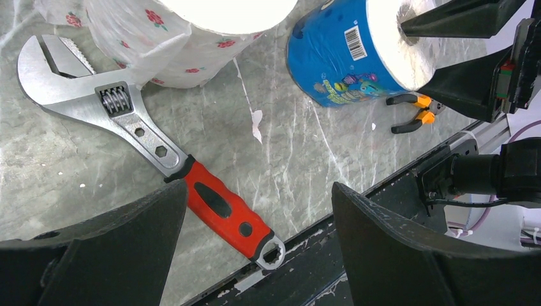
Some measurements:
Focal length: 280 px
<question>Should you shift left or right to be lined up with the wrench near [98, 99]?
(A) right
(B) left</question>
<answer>B</answer>
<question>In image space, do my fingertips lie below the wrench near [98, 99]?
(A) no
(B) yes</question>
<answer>B</answer>
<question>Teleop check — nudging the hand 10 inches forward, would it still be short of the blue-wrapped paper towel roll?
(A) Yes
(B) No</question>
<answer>B</answer>
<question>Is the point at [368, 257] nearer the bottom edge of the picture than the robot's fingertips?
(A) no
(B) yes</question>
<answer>B</answer>
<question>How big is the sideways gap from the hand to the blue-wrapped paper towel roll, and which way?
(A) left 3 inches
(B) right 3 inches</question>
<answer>B</answer>
